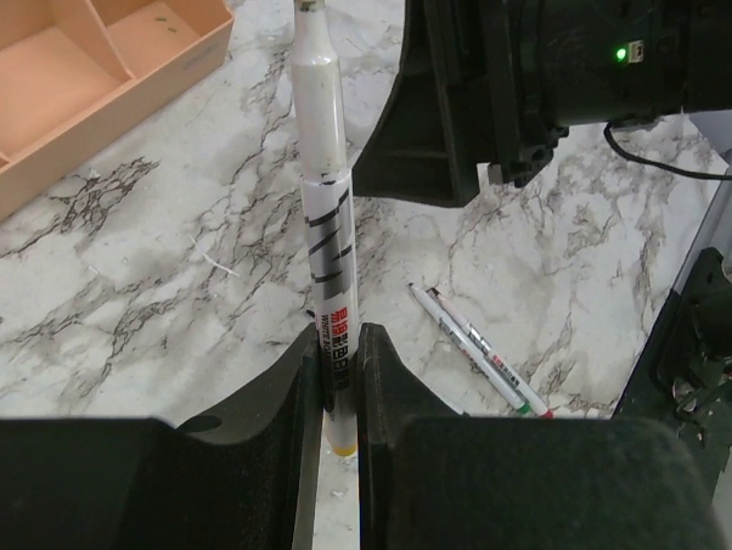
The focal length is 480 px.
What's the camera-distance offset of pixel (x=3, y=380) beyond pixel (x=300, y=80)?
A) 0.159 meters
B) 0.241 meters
A)
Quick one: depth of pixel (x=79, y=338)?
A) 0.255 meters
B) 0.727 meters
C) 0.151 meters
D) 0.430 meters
A)
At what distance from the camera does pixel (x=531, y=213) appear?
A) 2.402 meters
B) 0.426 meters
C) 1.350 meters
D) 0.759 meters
B)
